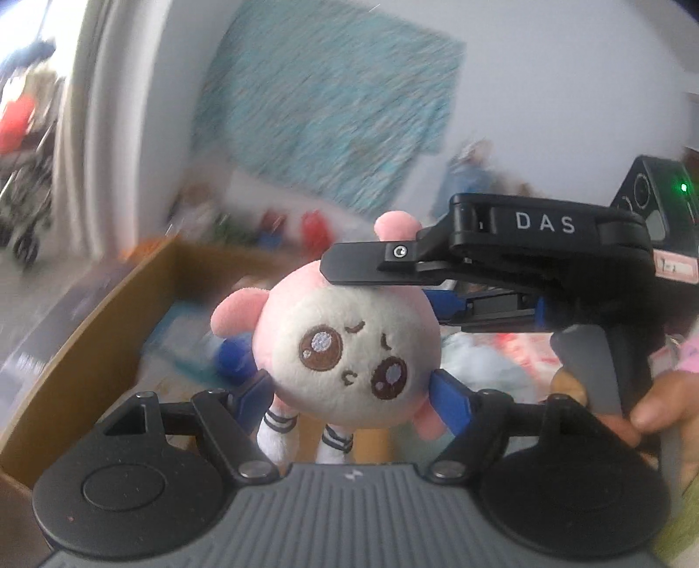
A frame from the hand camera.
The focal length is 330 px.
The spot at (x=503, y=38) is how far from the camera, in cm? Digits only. 130
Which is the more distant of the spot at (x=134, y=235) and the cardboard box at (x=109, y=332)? spot at (x=134, y=235)
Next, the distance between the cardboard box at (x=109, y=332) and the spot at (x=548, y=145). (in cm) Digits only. 223
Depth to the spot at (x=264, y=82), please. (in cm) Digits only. 144
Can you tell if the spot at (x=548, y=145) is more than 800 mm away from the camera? Yep.
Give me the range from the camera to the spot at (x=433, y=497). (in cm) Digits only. 5
